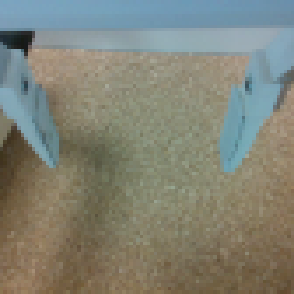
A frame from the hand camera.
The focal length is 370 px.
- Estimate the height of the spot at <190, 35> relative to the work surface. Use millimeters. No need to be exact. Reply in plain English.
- Its height is 18 mm.
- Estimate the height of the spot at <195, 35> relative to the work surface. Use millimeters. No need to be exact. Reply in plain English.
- Its height is 18 mm.
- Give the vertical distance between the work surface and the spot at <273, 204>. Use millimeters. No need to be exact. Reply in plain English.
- It's 0 mm up.
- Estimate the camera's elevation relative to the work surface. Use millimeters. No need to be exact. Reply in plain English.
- It's 304 mm up.
